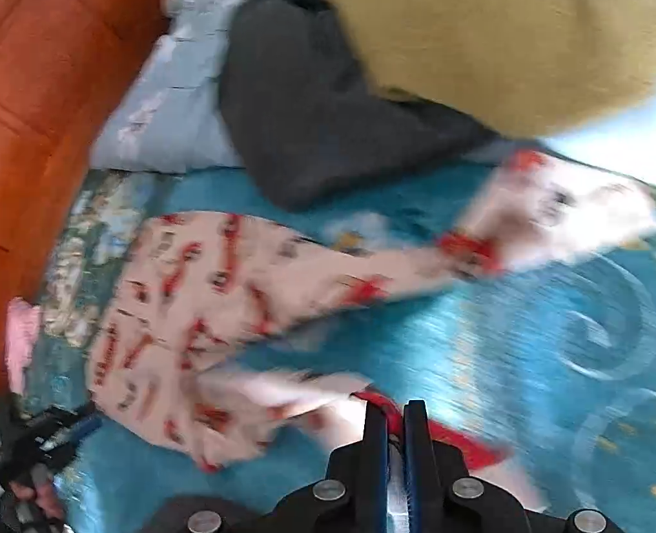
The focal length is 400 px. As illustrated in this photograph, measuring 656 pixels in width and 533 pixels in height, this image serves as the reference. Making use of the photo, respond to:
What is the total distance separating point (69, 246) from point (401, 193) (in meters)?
0.756

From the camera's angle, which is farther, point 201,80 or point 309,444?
point 201,80

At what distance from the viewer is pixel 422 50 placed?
26.2cm

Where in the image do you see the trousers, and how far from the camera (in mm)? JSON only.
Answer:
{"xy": [184, 306], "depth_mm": 438}

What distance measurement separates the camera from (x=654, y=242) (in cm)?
21.7

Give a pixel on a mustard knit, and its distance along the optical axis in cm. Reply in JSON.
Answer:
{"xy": [507, 35], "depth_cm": 24.4}

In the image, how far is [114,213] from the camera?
661mm

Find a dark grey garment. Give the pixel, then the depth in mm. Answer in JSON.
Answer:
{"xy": [314, 112], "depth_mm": 340}

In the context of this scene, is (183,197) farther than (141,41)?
No

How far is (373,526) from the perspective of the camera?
0.066m

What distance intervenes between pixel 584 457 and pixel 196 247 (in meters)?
0.450

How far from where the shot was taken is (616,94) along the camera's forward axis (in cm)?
21.2

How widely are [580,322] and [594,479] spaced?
0.108 metres

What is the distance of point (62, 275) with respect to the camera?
2.354 feet

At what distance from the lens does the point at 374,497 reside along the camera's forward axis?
0.242 ft

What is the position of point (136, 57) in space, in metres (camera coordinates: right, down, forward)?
(-0.535, -0.571, 0.888)

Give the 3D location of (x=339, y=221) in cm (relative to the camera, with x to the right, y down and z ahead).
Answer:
(1.0, -4.2, 36.8)

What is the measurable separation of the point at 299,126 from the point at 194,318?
228mm

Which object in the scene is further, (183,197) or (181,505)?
(183,197)

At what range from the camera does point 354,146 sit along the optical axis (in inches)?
12.47
